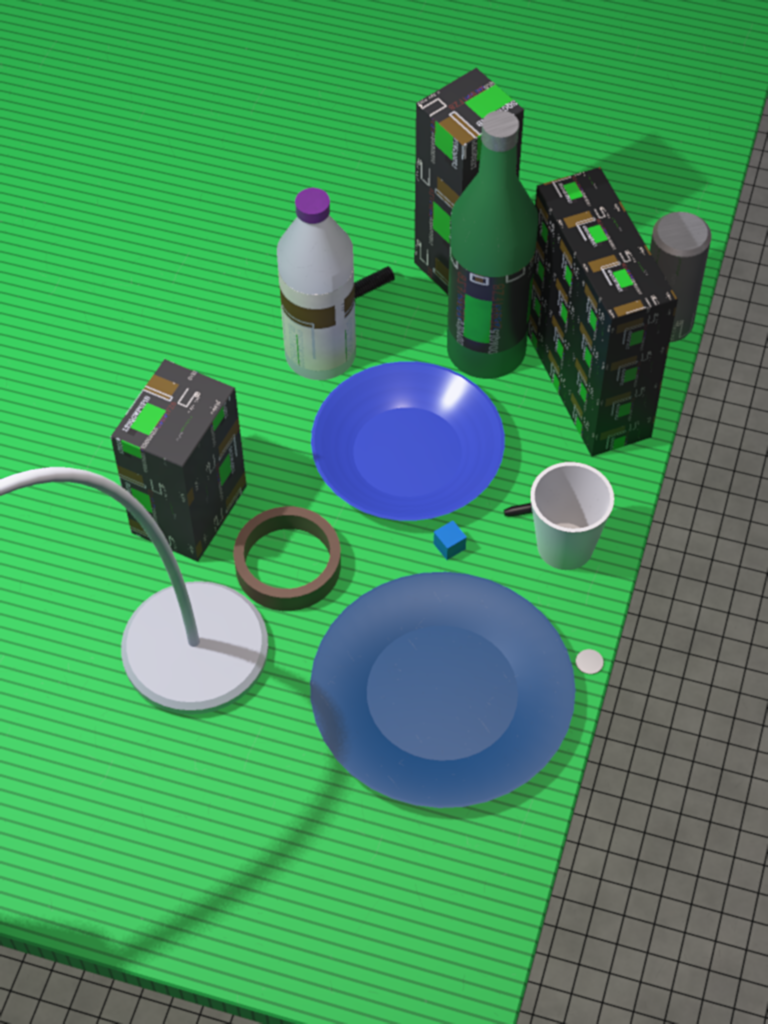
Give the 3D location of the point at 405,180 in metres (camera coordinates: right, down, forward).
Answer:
(0.022, -0.335, 1.990)

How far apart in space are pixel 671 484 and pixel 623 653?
26.9 cm

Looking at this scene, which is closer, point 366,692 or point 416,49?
point 366,692

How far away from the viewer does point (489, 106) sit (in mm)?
1742

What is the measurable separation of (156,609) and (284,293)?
308 mm

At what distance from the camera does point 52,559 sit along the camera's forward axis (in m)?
1.75

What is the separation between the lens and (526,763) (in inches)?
64.02

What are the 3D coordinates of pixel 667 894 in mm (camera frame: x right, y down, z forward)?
(335, 451, 2326)

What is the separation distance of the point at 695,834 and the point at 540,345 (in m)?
0.78

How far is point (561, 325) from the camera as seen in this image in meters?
1.77

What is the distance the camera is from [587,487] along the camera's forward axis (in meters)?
1.72

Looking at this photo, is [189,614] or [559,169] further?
[559,169]

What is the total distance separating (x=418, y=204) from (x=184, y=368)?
1.041ft

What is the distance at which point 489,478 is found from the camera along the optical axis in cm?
176.6

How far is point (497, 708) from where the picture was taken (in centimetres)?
166.4

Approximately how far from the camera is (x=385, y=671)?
168.4 cm

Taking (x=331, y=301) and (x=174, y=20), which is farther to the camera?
(x=174, y=20)
